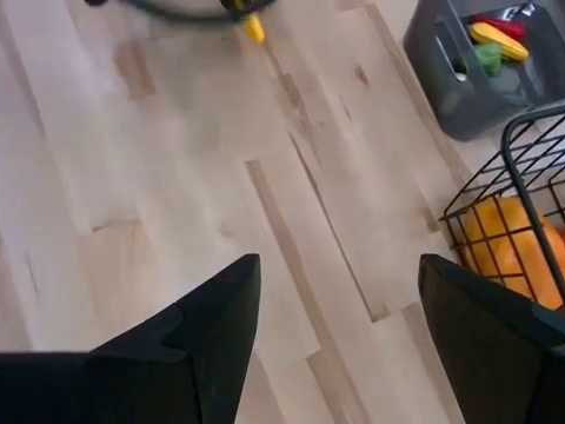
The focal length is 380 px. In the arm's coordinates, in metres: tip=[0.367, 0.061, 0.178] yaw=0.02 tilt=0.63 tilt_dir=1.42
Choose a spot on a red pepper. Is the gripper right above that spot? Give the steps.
Red pepper: at (512, 28)
Spot straight below the gripper: (297, 298)
Error right in the picture ≈ 0.206 m
Error up in the picture ≈ 0.256 m
Picture right, in the arm's axes = (cos(yaw), sin(yaw)) = (cos(0.02), sin(0.02)) = (1.000, 0.020)
Picture up, in the arm's axes = (-sin(yaw), cos(yaw)) = (-0.020, 1.000)
Move = error right × picture right + error up × picture up = 0.206 × (1.000, 0.020) + 0.256 × (-0.020, 1.000) = (0.201, 0.260) m
Goal = tip + move = (0.367, 0.061) + (0.201, 0.260) = (0.568, 0.321) m
Length of the move = √(0.201² + 0.260²) = 0.329 m
Lined up (within 0.02 m)? 0.329 ≥ 0.02, so no
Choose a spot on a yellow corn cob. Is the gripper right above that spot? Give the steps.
Yellow corn cob: at (484, 33)
Spot straight below the gripper: (297, 298)
Error right in the picture ≈ 0.173 m
Error up in the picture ≈ 0.244 m
Picture right, in the arm's axes = (cos(yaw), sin(yaw)) = (cos(0.02), sin(0.02)) = (1.000, 0.020)
Picture up, in the arm's axes = (-sin(yaw), cos(yaw)) = (-0.020, 1.000)
Move = error right × picture right + error up × picture up = 0.173 × (1.000, 0.020) + 0.244 × (-0.020, 1.000) = (0.168, 0.247) m
Goal = tip + move = (0.367, 0.061) + (0.168, 0.247) = (0.535, 0.308) m
Length of the move = √(0.168² + 0.247²) = 0.299 m
Lined up (within 0.02 m)? 0.299 ≥ 0.02, so no
